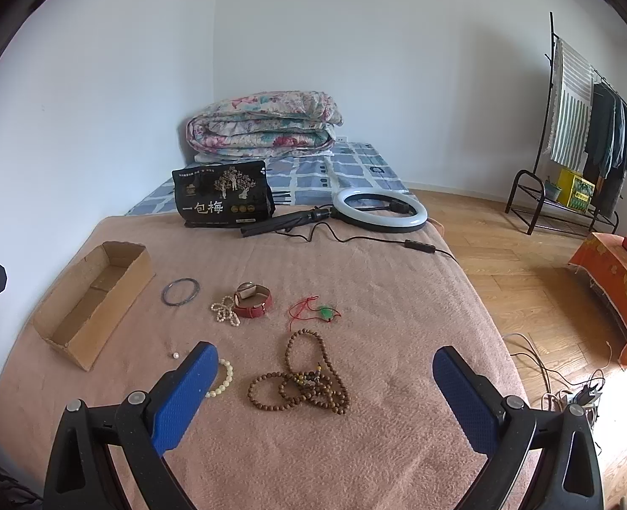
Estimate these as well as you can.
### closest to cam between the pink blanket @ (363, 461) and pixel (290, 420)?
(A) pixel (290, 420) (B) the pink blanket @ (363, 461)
(B)

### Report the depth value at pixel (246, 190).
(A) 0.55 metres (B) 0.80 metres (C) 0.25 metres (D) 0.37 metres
(A)

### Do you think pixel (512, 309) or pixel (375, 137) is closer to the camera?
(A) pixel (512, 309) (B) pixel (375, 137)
(A)

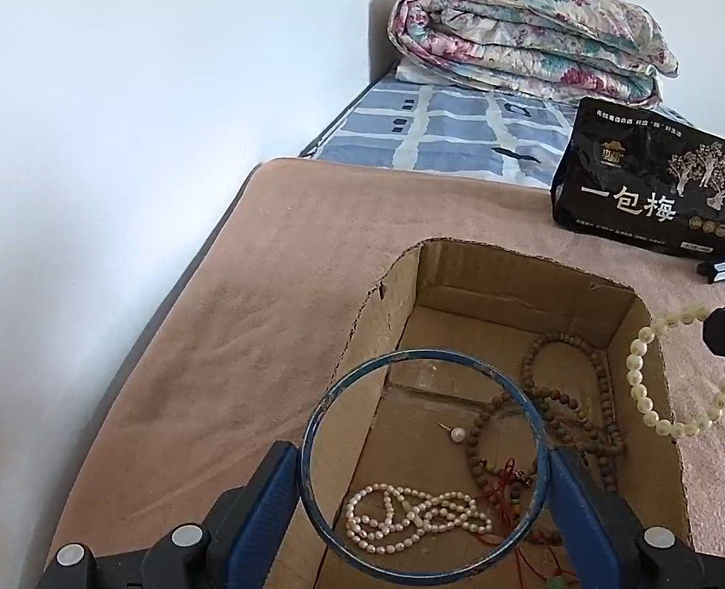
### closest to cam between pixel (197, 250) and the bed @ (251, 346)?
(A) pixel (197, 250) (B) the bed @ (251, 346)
(B)

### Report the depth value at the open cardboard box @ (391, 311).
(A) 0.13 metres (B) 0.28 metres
(B)

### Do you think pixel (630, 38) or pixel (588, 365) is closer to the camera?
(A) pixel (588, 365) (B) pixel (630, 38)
(A)

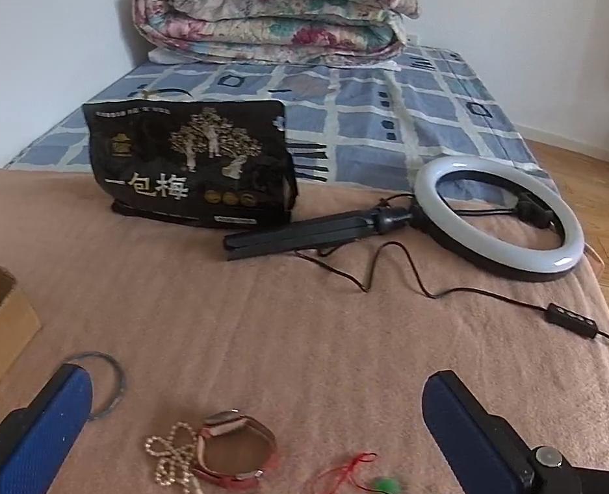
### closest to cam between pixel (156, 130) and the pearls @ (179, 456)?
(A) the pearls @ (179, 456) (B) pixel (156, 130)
(A)

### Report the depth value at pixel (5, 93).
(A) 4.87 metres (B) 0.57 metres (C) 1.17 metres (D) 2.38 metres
(B)

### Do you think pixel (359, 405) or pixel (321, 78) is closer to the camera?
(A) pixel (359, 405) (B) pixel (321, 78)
(A)

